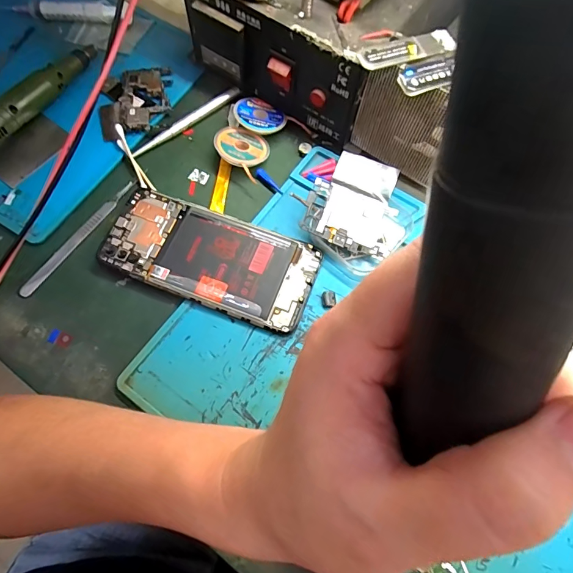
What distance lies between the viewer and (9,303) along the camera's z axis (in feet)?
0.92

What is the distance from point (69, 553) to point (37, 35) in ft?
1.79

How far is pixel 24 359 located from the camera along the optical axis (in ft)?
0.89

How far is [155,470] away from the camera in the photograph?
157 millimetres

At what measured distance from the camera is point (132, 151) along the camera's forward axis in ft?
1.07

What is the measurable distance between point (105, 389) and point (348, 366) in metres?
0.22

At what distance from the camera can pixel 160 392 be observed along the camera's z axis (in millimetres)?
261

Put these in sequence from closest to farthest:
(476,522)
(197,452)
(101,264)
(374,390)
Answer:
(476,522) < (374,390) < (197,452) < (101,264)

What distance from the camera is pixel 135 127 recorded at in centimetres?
33.4

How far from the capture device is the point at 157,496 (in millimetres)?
157

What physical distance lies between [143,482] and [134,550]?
1.217 feet

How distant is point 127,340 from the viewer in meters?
0.27

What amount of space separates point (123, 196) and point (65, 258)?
66 millimetres

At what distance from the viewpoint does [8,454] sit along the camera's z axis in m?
0.19

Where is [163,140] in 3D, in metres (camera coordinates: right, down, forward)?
(-0.106, -0.125, 0.335)

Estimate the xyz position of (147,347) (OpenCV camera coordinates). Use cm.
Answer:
(-9.7, 4.3, 27.1)

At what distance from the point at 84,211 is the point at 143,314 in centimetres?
10.6

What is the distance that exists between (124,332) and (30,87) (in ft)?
0.77

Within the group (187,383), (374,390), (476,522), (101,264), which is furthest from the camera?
(101,264)

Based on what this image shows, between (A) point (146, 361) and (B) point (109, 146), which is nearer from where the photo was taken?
(A) point (146, 361)

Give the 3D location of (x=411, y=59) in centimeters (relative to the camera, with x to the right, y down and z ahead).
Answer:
(8.1, -14.6, 25.7)

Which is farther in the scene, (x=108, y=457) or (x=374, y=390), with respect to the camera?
(x=108, y=457)

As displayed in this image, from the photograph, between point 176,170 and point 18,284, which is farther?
point 176,170
